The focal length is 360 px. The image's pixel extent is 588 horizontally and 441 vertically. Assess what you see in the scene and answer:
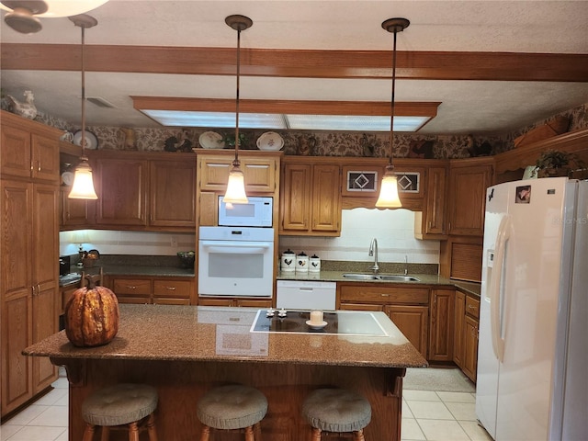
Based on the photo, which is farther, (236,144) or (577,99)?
(577,99)

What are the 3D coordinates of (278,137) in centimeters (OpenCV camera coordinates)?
(-16, -90, 390)

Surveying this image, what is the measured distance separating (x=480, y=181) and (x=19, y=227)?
4.15m

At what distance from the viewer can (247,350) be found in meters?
1.70

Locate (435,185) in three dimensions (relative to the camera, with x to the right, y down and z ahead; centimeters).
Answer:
(156, -39, 399)

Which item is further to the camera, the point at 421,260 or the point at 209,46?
the point at 421,260

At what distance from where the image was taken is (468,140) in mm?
4117

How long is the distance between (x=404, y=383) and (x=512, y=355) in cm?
140

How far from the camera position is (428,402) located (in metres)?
3.09

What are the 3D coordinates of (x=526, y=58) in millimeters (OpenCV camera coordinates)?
(1391, -969, 2146)

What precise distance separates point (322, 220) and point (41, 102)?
2.97 m

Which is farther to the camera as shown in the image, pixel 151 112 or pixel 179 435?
pixel 151 112

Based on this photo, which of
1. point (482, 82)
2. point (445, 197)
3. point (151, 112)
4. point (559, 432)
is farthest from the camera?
point (445, 197)

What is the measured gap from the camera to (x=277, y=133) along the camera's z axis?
3.98 metres

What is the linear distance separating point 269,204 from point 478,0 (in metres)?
2.53

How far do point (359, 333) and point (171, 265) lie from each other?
2992mm

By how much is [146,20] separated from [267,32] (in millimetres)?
643

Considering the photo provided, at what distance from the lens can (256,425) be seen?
1.89 m

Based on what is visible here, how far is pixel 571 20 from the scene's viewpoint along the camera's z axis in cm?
177

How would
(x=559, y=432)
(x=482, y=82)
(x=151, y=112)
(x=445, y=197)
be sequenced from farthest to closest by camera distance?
1. (x=445, y=197)
2. (x=151, y=112)
3. (x=482, y=82)
4. (x=559, y=432)

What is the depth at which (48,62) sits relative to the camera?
225cm

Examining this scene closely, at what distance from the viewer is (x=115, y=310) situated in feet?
5.71

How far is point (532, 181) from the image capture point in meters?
2.15
